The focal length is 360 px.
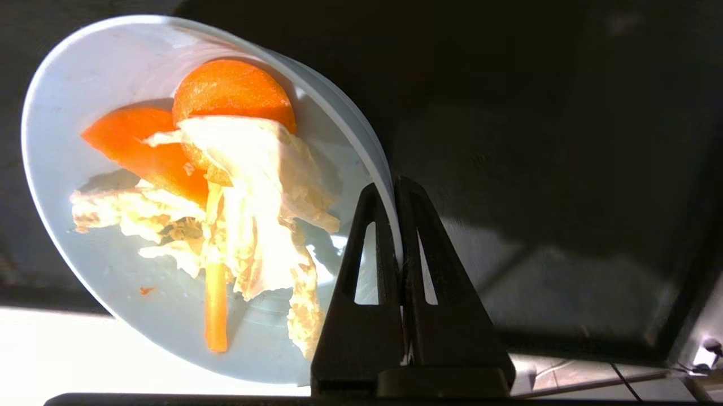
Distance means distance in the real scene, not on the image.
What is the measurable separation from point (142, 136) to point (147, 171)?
0.014 m

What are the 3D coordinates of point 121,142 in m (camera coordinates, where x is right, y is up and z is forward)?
(-0.100, 0.025, 0.148)

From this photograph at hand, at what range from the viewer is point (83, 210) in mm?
156

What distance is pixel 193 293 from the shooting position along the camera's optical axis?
178mm

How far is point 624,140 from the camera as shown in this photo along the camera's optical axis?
161 millimetres

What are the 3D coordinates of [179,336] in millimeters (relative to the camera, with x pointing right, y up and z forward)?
(-87, -62, 170)

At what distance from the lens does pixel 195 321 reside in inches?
6.98

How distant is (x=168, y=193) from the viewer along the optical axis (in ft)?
0.493

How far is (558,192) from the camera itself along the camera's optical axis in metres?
0.177

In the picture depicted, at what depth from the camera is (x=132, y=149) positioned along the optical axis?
14.7 cm

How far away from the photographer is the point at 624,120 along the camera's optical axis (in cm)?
15.9

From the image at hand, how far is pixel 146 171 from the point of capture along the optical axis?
0.495ft

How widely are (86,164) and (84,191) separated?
0.012 meters

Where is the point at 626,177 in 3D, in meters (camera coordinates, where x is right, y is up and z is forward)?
(0.121, 0.013, 0.167)

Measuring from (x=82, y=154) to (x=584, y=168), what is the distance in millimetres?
225
